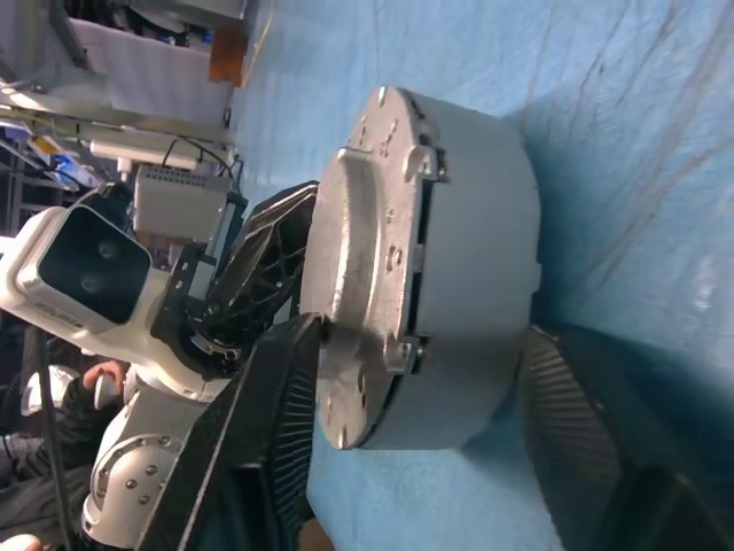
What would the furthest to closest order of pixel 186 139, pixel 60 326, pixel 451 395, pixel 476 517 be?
1. pixel 186 139
2. pixel 60 326
3. pixel 476 517
4. pixel 451 395

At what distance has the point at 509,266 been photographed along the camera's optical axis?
8.9 cm

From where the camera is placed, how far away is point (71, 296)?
0.170m

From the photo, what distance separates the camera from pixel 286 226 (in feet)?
0.463

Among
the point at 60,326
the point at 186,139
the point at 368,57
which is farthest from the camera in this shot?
the point at 186,139

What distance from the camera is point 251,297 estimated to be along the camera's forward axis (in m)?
0.162

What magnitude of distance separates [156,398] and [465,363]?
20.9 cm

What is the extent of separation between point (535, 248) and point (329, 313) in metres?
0.045

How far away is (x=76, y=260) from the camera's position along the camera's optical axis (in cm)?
17.4

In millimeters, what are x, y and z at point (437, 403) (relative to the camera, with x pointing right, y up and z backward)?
(16, -26, -93)

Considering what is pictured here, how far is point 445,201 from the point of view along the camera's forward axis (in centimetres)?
8.7

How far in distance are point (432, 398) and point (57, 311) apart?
153 mm

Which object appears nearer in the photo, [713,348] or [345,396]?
[713,348]

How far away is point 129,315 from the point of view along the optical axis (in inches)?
7.40

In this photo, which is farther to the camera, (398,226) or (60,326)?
(60,326)

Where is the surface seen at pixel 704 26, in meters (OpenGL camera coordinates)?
(0.057, 0.041, -0.074)

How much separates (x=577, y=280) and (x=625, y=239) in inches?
0.48

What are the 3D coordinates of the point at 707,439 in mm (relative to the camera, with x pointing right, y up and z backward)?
(54, -26, -70)

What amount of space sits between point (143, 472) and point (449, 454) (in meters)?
0.184

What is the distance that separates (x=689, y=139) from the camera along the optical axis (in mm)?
76

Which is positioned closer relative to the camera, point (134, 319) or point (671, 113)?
point (671, 113)

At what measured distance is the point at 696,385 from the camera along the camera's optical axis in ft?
0.234

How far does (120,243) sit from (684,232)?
0.193 m
